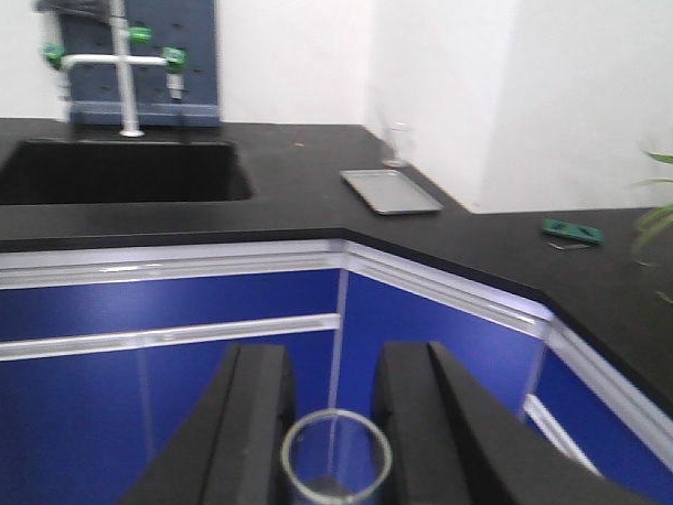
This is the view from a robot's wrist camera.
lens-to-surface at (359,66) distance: 64.9 in
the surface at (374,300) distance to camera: 42.8 in
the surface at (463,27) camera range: 44.1 in
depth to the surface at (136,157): 54.3 in
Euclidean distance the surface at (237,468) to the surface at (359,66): 66.0 in
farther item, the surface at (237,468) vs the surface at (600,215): The surface at (600,215)
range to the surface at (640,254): 40.3 in
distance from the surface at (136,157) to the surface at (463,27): 33.1 in
